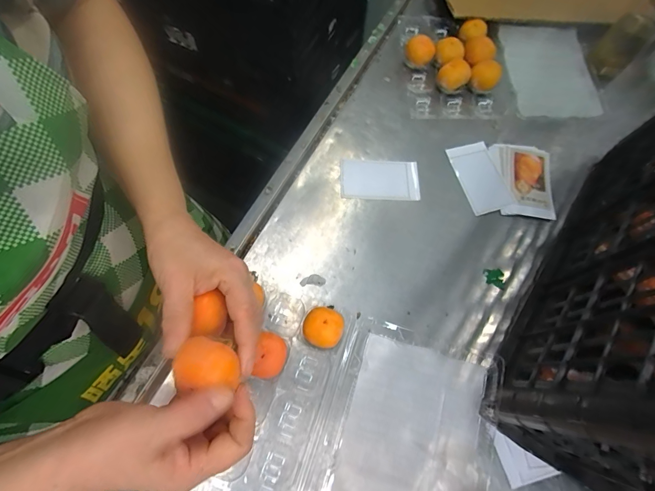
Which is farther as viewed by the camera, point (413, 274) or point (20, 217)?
point (413, 274)

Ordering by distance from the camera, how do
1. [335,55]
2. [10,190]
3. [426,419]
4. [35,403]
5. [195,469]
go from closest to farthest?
[10,190]
[195,469]
[35,403]
[426,419]
[335,55]

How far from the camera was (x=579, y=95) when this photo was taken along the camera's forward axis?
62.1 centimetres

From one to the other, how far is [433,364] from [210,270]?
295mm

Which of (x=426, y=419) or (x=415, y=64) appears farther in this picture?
(x=415, y=64)

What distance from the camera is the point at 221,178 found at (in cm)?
105.4

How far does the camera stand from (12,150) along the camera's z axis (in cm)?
18.5

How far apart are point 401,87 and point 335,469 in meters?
0.594

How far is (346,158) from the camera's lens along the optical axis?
0.550m

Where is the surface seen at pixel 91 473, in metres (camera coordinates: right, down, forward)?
(-0.138, 0.133, 0.200)

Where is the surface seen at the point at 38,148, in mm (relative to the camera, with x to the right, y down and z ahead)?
(-162, -54, 192)

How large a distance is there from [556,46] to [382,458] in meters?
0.799

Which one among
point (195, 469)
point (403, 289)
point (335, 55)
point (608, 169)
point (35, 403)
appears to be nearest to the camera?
point (195, 469)

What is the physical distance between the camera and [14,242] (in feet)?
0.628

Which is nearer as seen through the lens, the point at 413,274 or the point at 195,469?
the point at 195,469

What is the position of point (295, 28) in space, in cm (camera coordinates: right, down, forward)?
(-5.3, -36.3, 57.4)

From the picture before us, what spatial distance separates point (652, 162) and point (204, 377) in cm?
58.4

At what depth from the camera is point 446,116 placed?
592 millimetres

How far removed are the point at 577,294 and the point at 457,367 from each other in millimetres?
164

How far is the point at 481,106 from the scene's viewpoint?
0.609 m

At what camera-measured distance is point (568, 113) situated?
61.2 centimetres

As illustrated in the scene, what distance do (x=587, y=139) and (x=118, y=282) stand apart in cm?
74.2

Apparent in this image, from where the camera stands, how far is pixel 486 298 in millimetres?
493
